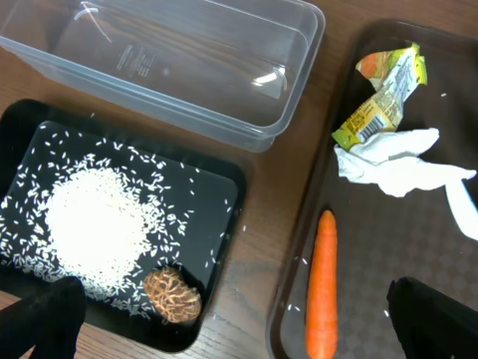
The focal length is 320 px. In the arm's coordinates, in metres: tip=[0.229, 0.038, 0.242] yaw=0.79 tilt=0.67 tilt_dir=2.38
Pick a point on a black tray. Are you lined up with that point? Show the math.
Black tray: pixel (171, 338)
Spot straight below the gripper: (241, 262)
Error right in the picture ≈ -0.068 m
Error up in the picture ≈ -0.075 m
Picture right, in the arm's axes = (cos(yaw), sin(yaw)) = (cos(0.79), sin(0.79)) = (0.704, 0.710)
Picture up, in the arm's axes = (-sin(yaw), cos(yaw)) = (-0.710, 0.704)
Move = error right × picture right + error up × picture up = -0.068 × (0.704, 0.710) + (-0.075) × (-0.710, 0.704) = (0.005, -0.101) m
Target = tip + move = (0.229, 0.038) + (0.005, -0.101) = (0.234, -0.063) m
Length of the move = √(0.005² + (-0.101)²) = 0.101 m
Lined up (within 0.02 m)? 0.101 ≥ 0.02, so no
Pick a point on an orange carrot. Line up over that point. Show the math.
Orange carrot: pixel (322, 330)
Spot straight below the gripper: (241, 262)
Error right in the picture ≈ 0.076 m
Error up in the picture ≈ -0.061 m
Picture right, in the arm's axes = (cos(yaw), sin(yaw)) = (cos(0.79), sin(0.79)) = (0.704, 0.710)
Picture up, in the arm's axes = (-sin(yaw), cos(yaw)) = (-0.710, 0.704)
Move = error right × picture right + error up × picture up = 0.076 × (0.704, 0.710) + (-0.061) × (-0.710, 0.704) = (0.097, 0.011) m
Target = tip + move = (0.229, 0.038) + (0.097, 0.011) = (0.326, 0.049) m
Length of the move = √(0.097² + 0.011²) = 0.098 m
Lined up before moving (within 0.02 m)? 0.098 ≥ 0.02, so no
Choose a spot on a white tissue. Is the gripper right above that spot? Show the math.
White tissue: pixel (381, 163)
Spot straight below the gripper: (241, 262)
Error right in the picture ≈ 0.142 m
Error up in the picture ≈ 0.098 m
Picture right, in the arm's axes = (cos(yaw), sin(yaw)) = (cos(0.79), sin(0.79)) = (0.704, 0.710)
Picture up, in the arm's axes = (-sin(yaw), cos(yaw)) = (-0.710, 0.704)
Move = error right × picture right + error up × picture up = 0.142 × (0.704, 0.710) + 0.098 × (-0.710, 0.704) = (0.030, 0.170) m
Target = tip + move = (0.229, 0.038) + (0.030, 0.170) = (0.259, 0.208) m
Length of the move = √(0.030² + 0.170²) = 0.173 m
Lined up (within 0.02 m)? 0.173 ≥ 0.02, so no
